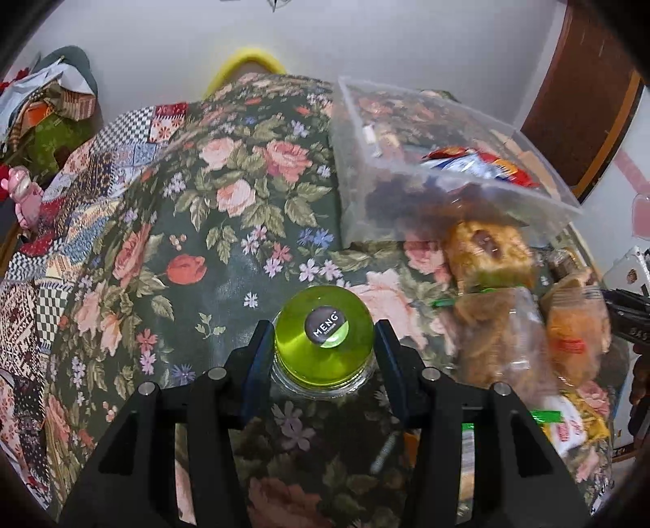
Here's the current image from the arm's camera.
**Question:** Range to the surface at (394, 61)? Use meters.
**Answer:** 1.030 m from the camera.

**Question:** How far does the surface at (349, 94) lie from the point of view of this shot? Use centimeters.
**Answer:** Close to 16.9 cm.

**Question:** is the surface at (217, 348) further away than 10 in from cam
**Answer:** nope

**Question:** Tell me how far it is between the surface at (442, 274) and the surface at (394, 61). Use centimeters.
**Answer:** approx 146.5 cm

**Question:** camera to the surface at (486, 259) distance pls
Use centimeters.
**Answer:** 14.6 cm from the camera.

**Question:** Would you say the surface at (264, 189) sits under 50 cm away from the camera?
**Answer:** yep

